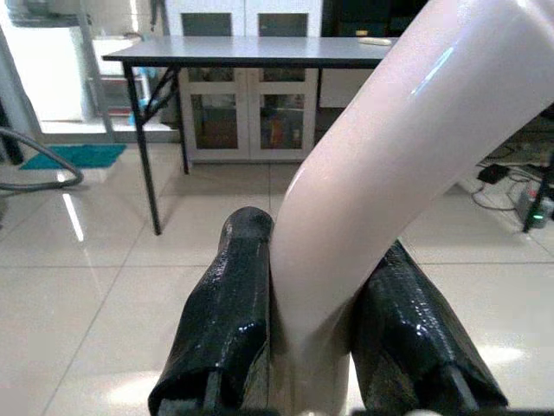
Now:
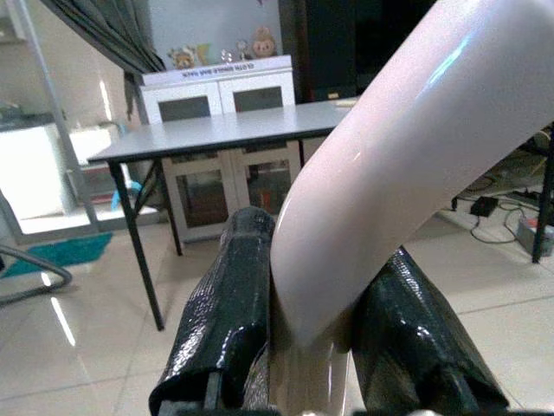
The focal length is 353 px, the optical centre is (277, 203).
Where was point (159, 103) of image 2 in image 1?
[182, 14]
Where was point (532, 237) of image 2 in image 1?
[528, 207]
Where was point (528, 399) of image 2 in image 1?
[478, 340]
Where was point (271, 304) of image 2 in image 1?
on the gripper
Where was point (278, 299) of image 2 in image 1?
on the gripper
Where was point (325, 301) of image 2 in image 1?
moved
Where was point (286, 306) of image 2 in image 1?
on the gripper
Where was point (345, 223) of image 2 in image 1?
moved
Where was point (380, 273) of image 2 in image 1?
on the gripper
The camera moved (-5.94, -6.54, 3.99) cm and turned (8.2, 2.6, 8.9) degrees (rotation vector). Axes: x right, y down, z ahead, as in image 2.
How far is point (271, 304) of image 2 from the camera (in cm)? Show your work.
Match in image 1: it moves with the camera, so can't triangulate
Estimated depth ≈ 6.9 cm
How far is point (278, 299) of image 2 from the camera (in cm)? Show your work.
Match in image 1: it moves with the camera, so can't triangulate
Estimated depth ≈ 6.7 cm
